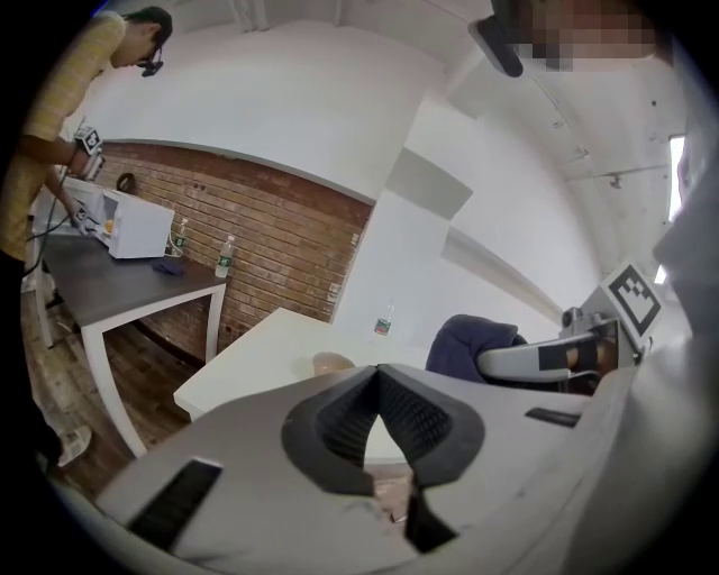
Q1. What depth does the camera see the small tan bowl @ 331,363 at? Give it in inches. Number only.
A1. 16.4

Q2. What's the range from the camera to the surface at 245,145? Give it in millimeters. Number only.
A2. 609

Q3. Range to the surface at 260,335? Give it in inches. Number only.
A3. 17.4

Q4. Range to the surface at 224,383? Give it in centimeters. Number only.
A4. 23.1

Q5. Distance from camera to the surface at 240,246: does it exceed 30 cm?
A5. yes

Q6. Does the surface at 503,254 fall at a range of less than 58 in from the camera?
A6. yes

